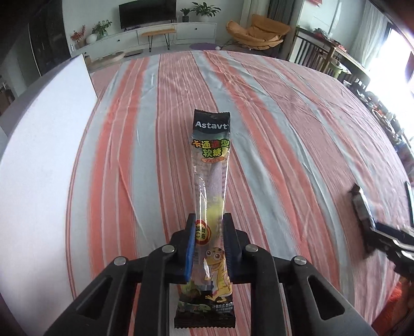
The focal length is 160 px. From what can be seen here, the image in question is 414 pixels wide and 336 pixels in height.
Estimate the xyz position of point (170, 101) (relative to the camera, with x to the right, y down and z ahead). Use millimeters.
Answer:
(-59, -115, 216)

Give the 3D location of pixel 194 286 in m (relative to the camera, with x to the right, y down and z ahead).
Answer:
(-0.010, 0.072, 0.089)

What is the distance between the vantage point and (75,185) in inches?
5.48

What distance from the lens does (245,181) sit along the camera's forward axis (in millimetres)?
162

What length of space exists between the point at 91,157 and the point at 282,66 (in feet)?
1.80

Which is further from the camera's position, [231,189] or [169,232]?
[231,189]

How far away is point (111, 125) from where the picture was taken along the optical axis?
187mm

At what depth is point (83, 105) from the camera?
0.569 feet

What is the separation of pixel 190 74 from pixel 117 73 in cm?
18.8

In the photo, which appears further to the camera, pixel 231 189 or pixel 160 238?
pixel 231 189

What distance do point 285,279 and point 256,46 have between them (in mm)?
2140

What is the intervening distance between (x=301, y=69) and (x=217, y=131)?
558 mm

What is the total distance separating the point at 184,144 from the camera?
178 mm

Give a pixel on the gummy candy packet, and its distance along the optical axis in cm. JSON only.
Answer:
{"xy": [210, 165], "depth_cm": 12.8}

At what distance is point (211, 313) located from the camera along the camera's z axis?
2.96 inches

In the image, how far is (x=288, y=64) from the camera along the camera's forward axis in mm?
401

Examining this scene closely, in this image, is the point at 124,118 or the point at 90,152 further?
the point at 124,118

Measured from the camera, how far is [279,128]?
210mm
